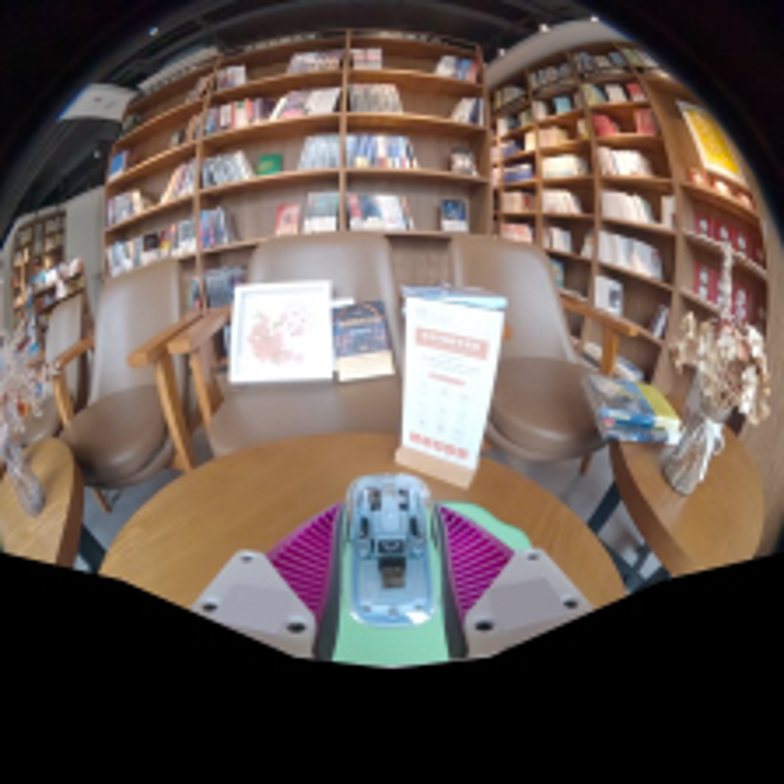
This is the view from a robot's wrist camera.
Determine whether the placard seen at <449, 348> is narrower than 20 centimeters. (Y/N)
Y
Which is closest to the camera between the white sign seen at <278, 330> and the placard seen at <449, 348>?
The placard
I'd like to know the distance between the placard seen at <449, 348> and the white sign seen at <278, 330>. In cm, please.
64.0 centimeters
